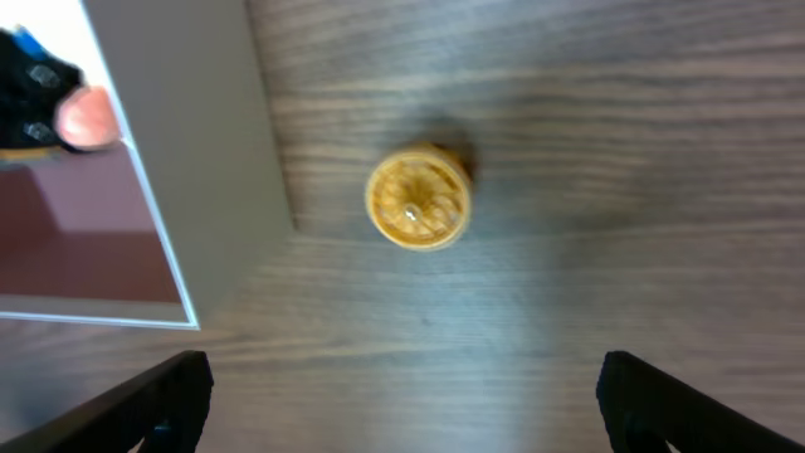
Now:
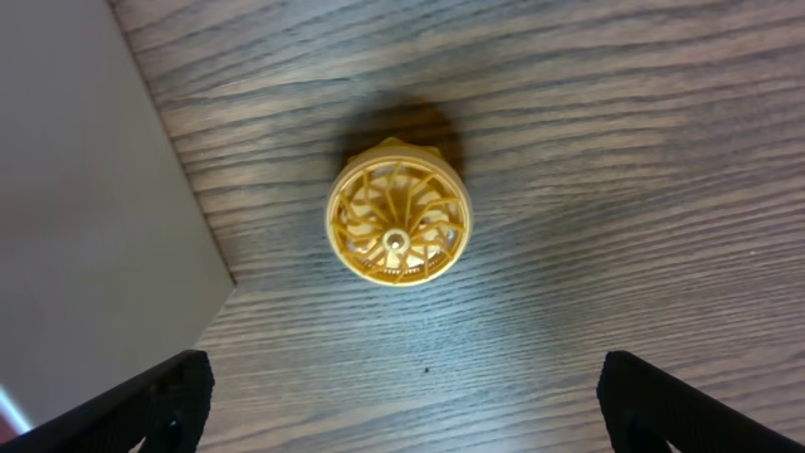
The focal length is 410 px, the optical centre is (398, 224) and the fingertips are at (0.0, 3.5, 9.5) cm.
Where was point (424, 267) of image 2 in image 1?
[430, 236]
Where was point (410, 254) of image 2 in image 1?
[421, 225]
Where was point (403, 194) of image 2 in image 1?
[421, 180]
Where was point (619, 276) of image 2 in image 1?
[586, 275]
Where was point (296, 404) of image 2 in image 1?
[322, 329]
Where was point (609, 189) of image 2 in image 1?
[585, 205]
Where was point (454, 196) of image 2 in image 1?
[459, 189]
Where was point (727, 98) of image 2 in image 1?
[684, 151]
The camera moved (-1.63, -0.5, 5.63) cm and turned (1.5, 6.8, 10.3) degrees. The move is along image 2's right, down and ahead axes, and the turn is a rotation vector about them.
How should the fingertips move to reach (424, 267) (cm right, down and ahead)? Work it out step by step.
In image 1: (430, 236)
Lens distortion: small
Corrected for the turn = (430, 236) rotated by (-1.5, -6.8, -10.3) degrees = (384, 245)
Shift in x = 384 − 424 = -40 px
Pixels from centre = 384 − 398 = -14 px
Depth = (focal length × move right − pixels from centre × move ahead) ÷ shift = (410 × (-1.63) − (-14) × 5.63) ÷ (-40) = (-668.3 − (-78.82)) ÷ (-40) = -589.48 ÷ (-40) = 14.7 cm
Right of the camera = (x − centre x) × depth ÷ focal length = (424 − 398) × 14.7 ÷ 410 = 0.9 cm
Down from the camera = (y − centre y) × depth ÷ focal length = (267 − 224) × 14.7 ÷ 410 = 1.5 cm
Offset = (right, down, depth) − fingertips = (0.9, 1.5, 14.7) − (0.0, 3.5, 9.5) = (0.9, -2.0, 5.2) cm
Between the fingers? no
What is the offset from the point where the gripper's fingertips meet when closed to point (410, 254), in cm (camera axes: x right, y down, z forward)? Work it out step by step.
In image 1: (421, 225)
Lens distortion: small
Corrected for the turn = (421, 225) rotated by (-1.5, -6.8, -10.3) degrees = (373, 236)
Shift in x = 373 − 410 = -37 px
Pixels from centre = 373 − 398 = -25 px
Depth = (focal length × move right − pixels from centre × move ahead) ÷ shift = (410 × (-1.63) − (-25) × 5.63) ÷ (-37) = (-668.3 − (-140.75)) ÷ (-37) = -527.55 ÷ (-37) = 14.3 cm
Right of the camera = (x − centre x) × depth ÷ focal length = (410 − 398) × 14.3 ÷ 410 = 0.4 cm
Down from the camera = (y − centre y) × depth ÷ focal length = (254 − 224) × 14.3 ÷ 410 = 1.0 cm
Offset = (right, down, depth) − fingertips = (0.4, 1.0, 14.3) − (0.0, 3.5, 9.5) = (0.4, -2.5, 4.8) cm
Between the fingers? no
